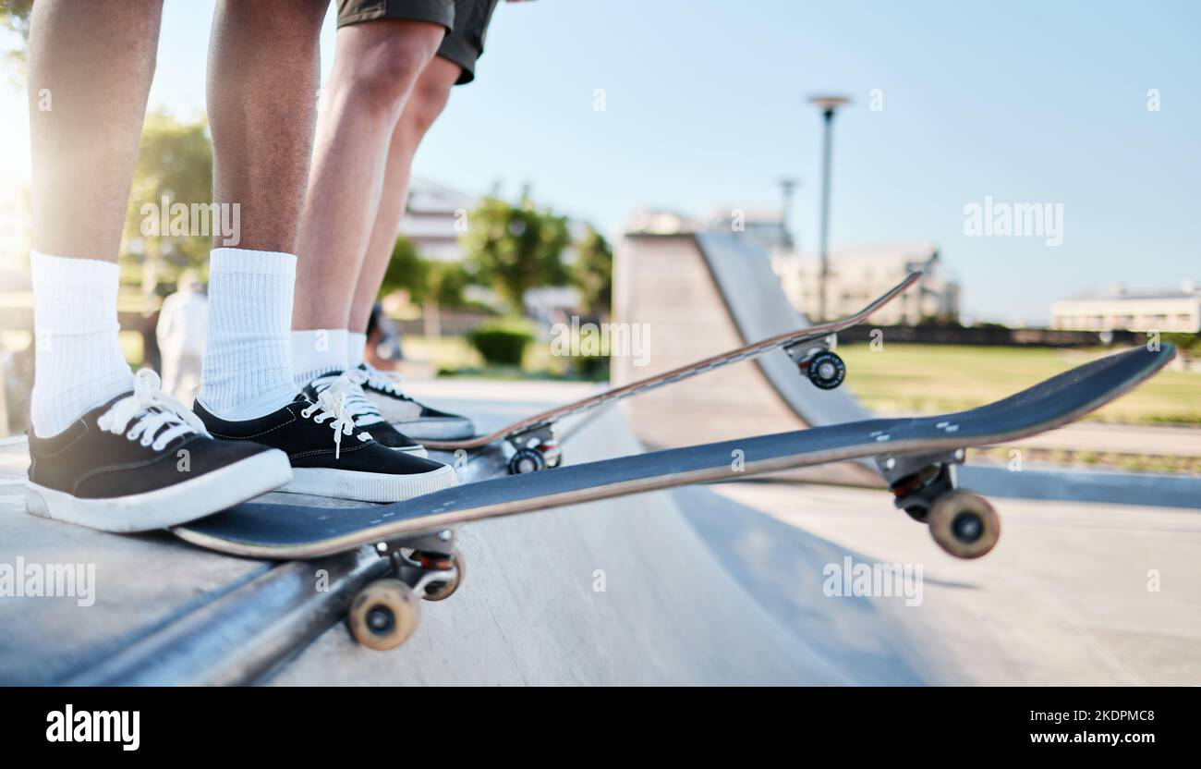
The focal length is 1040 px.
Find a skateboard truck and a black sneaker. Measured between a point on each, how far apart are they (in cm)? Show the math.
Skateboard truck: at (941, 501), depth ≈ 79.0 cm
Black sneaker: at (145, 465), depth ≈ 83.6 cm
Gap in the image plane ≈ 62.7 cm
Depth gap = 83.6 - 79.0 = 4.6 cm
Straight-line distance = √(gap in the image plane² + depth gap²) = √(62.7² + 4.6²) = 62.9 cm
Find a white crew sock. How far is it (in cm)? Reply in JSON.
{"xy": [73, 340], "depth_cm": 87.3}
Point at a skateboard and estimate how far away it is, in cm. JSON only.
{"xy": [677, 467], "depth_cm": 79.2}
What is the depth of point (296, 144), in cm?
95.8
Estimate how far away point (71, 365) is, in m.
0.877
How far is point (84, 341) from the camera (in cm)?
87.7
